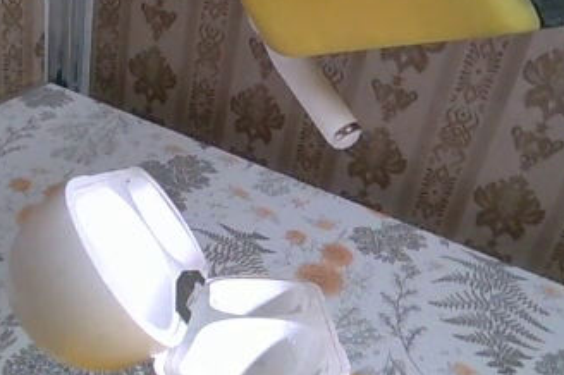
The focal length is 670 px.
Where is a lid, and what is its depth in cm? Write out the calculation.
Location: (109, 262)
Edges: (53, 192), (154, 353)
Span in pixels = sqrt((154 - 53)^2 + (353 - 192)^2) = 190 px
Actual span ≈ 1.9 cm
Depth = focal length * actual span / span in pixels = 670 * 1.9 / 190 = 6.7 cm
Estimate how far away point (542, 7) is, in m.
0.078
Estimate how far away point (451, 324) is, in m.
0.531
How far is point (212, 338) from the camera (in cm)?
8.2
